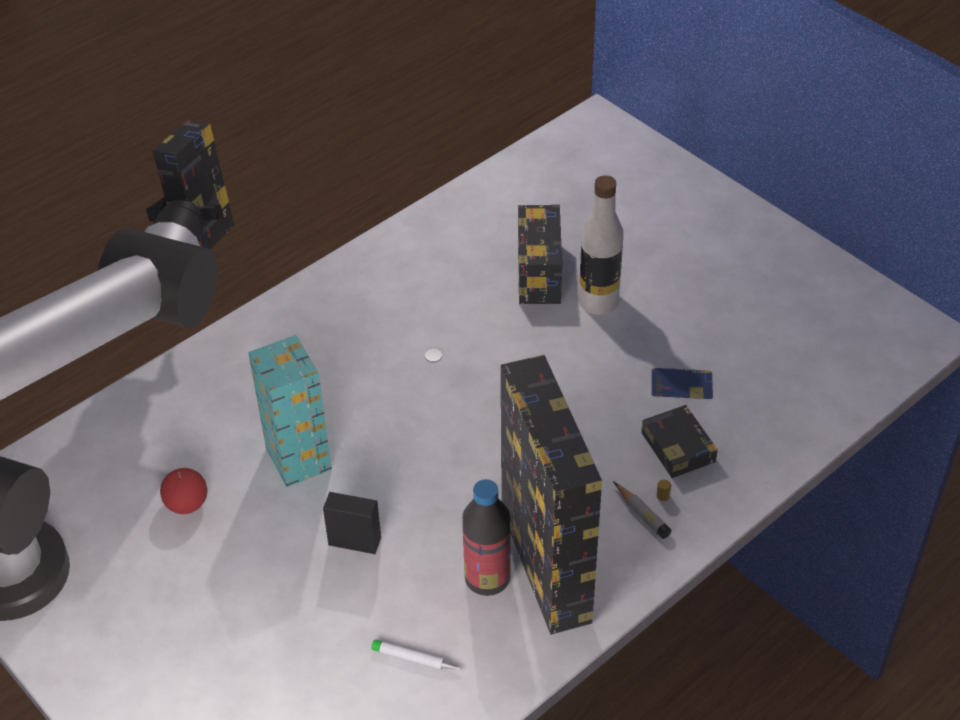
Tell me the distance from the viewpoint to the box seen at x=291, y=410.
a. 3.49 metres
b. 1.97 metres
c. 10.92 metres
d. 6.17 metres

b

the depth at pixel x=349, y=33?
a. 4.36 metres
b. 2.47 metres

a

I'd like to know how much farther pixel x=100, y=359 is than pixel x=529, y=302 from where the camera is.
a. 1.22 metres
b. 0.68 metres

a

